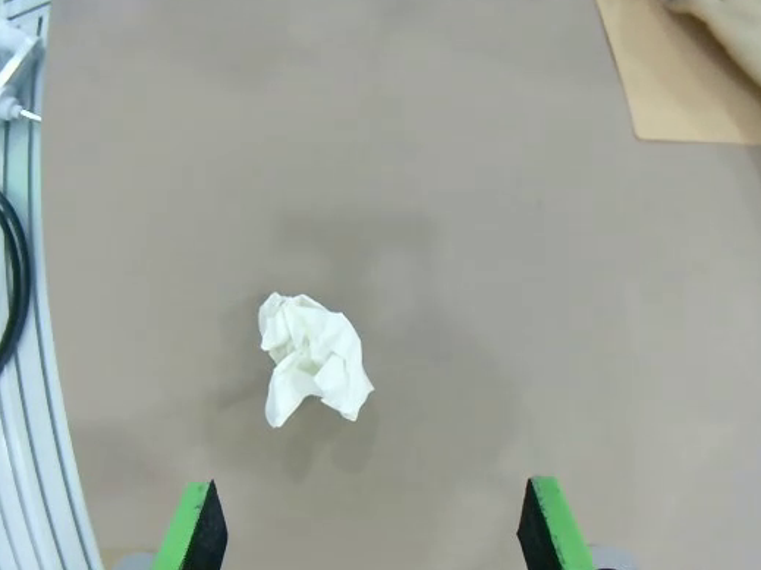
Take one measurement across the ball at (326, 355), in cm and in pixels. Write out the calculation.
Real span ≈ 4.3 cm
Opposite edges: (273, 360), (362, 353)
Span in the image = √((362 − 273)² + (360 − 353)²) = 89 px
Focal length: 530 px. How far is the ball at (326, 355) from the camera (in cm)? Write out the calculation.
Depth = focal length × real span ÷ span in the image = 530 × 4.3 ÷ 89 = 25.6 cm
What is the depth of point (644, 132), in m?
0.271
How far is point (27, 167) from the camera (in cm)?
39.2
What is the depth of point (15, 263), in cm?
37.7
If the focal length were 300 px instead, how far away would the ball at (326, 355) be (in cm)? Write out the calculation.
Depth = focal length × real span ÷ span in the image = 300 × 4.3 ÷ 89 = 14.5 cm
